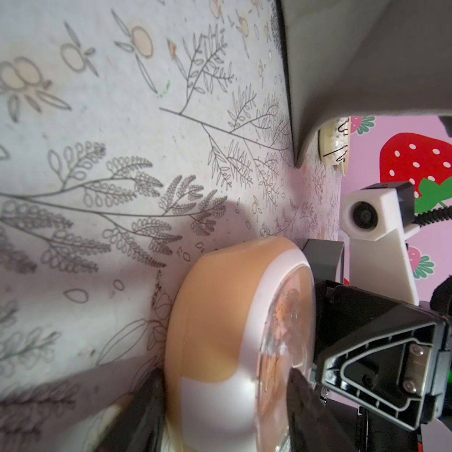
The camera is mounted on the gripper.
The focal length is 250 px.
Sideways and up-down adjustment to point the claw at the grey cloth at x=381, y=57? Right: 112 mm, then up: 113 mm.
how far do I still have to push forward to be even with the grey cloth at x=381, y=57 158 mm.
